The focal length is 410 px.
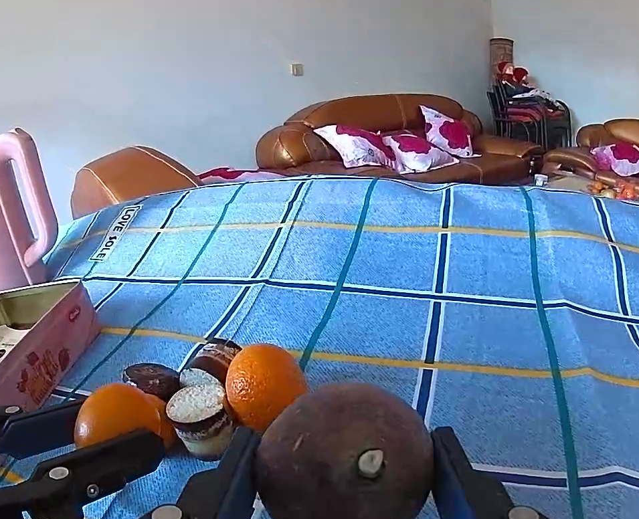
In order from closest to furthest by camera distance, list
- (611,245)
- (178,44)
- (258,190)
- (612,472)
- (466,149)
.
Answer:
(612,472) < (611,245) < (258,190) < (178,44) < (466,149)

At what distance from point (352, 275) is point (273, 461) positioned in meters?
0.24

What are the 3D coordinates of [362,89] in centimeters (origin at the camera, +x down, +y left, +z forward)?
(-133.6, -31.2, 299.8)

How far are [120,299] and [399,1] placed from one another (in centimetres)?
355.0

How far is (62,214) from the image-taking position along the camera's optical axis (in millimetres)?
2010

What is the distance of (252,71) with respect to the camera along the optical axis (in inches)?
97.84

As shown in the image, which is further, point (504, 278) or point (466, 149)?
point (466, 149)

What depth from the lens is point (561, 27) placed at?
10.165 ft

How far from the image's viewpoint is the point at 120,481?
0.12 m

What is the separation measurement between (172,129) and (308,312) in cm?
233.2

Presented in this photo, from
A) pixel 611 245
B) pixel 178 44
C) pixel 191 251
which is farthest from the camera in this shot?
pixel 178 44

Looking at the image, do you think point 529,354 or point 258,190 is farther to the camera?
point 258,190

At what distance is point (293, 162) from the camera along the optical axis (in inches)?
94.29

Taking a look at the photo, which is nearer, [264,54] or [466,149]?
[264,54]

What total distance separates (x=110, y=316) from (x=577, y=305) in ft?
1.29

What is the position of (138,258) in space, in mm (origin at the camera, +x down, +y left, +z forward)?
(-7, 199, 424)

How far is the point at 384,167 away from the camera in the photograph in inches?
88.65

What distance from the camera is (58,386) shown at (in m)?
0.26

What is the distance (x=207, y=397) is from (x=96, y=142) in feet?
7.68

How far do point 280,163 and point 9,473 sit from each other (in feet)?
7.76

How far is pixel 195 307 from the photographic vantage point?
0.33m

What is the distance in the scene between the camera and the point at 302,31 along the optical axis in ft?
8.52

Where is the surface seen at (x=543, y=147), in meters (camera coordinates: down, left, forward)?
(-1.071, -1.943, 3.174)
